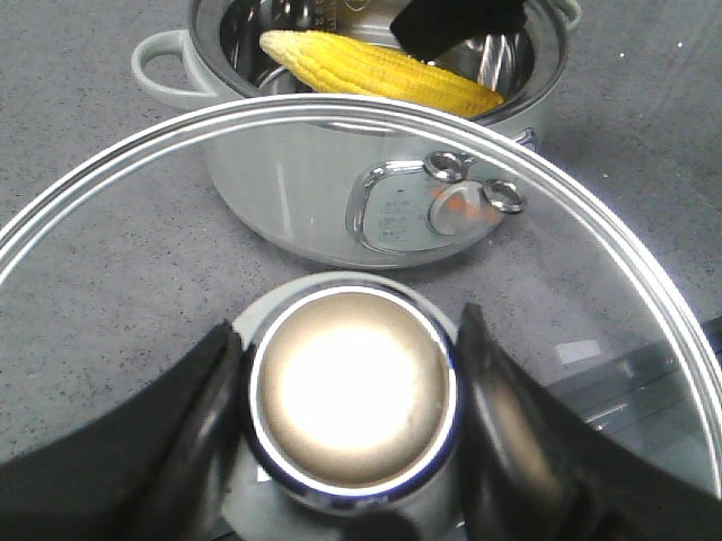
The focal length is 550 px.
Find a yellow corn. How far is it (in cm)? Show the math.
Pixel: (334, 62)
Opposite edges: (265, 51), (498, 93)
Size in pixels = √((498 - 265)² + (93 - 51)²) = 237 px
Physical size ≈ 17.3 cm
Distance from the camera = focal length · physical size / size in pixels = 550 · 17.3 / 237 = 40.1 cm
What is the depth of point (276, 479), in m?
0.10
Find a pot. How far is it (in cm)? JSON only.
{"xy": [227, 67], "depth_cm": 31.3}
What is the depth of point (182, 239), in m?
0.40
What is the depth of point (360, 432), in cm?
10.1
